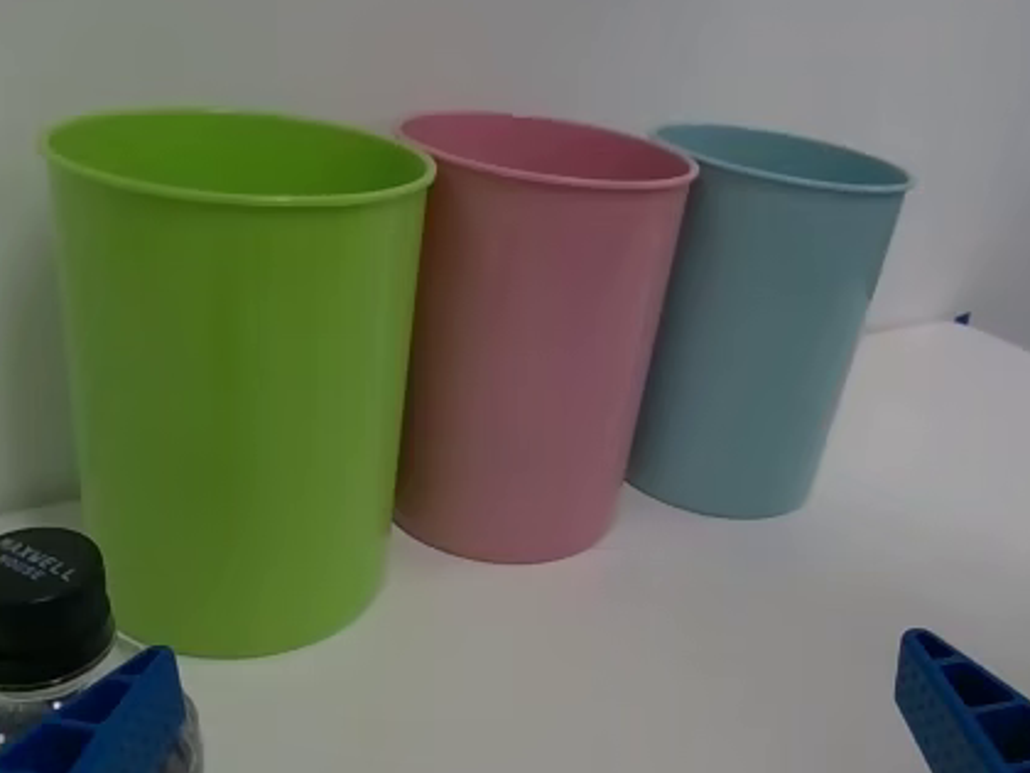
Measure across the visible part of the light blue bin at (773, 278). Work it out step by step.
True size ≈ 27.1 cm
Edges: (713, 514), (788, 136)
Size in the image = √((788 - 713)² + (514 - 136)²) = 385 px
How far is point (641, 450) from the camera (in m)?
0.648
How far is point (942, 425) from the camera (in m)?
0.840
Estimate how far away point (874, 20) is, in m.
0.757
